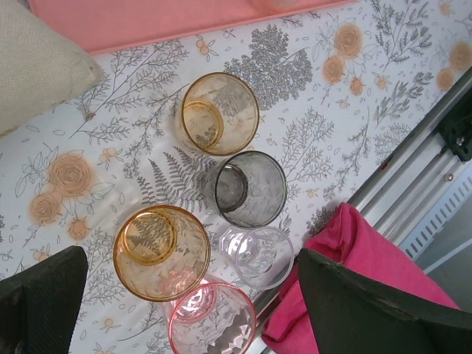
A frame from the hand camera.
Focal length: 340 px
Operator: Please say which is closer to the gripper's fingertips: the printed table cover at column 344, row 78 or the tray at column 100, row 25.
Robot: The tray
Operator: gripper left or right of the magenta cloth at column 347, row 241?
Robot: Left
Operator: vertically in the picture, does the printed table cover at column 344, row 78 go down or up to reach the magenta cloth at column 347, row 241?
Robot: Down
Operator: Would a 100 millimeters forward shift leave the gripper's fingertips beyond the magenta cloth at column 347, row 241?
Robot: Nope
